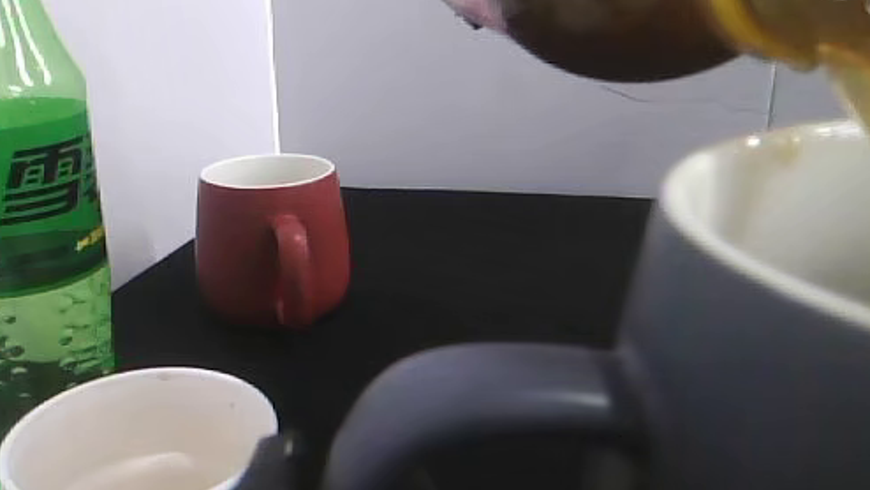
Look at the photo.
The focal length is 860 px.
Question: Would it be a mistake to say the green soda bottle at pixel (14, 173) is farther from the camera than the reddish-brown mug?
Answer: yes

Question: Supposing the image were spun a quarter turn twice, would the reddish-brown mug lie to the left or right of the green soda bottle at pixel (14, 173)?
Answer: left

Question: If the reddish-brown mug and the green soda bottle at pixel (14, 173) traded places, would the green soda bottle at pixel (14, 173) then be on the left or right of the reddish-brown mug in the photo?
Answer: right

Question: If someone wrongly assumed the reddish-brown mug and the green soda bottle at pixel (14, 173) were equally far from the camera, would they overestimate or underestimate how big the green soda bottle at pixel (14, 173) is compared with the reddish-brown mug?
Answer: overestimate

